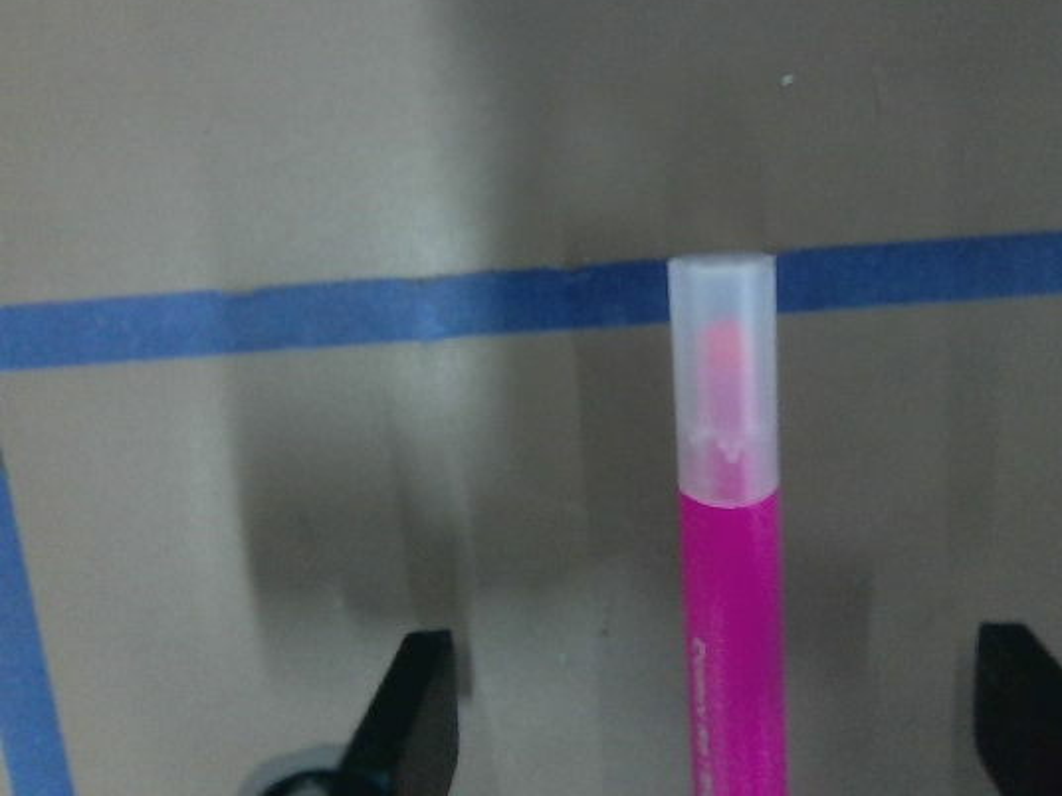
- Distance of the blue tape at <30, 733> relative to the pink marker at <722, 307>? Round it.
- approximately 0.13 m
